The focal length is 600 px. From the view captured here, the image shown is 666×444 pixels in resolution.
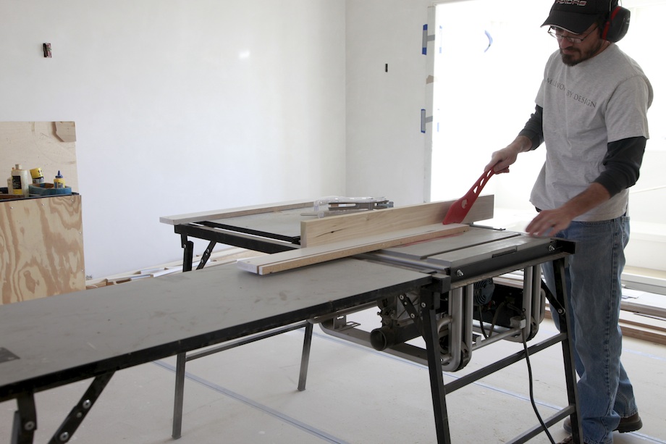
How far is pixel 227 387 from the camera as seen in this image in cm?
262

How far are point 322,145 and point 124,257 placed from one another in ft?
7.24

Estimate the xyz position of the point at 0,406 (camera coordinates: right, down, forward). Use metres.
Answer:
(-1.35, 0.75, 2.46)

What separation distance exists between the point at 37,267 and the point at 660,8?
16.6ft

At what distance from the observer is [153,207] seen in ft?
14.6

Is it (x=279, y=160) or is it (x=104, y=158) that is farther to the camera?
(x=279, y=160)

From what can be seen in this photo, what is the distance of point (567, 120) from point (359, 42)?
3.90 m

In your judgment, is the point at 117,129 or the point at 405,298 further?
the point at 117,129

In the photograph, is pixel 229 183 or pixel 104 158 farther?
pixel 229 183

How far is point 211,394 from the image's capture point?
2.54m

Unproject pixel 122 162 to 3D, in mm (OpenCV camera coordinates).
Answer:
(-1463, -413, 4207)

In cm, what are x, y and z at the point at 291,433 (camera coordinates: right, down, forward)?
(-15, 77, 222)

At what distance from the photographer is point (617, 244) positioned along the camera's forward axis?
1.97 m

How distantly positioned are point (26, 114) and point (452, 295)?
10.1 feet

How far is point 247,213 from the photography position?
244cm

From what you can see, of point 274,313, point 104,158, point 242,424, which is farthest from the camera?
point 104,158

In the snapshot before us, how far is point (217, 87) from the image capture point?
4754mm

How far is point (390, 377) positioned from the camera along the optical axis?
2711 mm

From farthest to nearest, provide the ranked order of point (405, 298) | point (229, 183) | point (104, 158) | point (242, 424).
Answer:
point (229, 183) > point (104, 158) > point (242, 424) > point (405, 298)

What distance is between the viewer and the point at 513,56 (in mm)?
6633

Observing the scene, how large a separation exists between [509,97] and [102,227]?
179 inches

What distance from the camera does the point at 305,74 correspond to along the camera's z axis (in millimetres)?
5438

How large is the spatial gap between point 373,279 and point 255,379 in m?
1.44
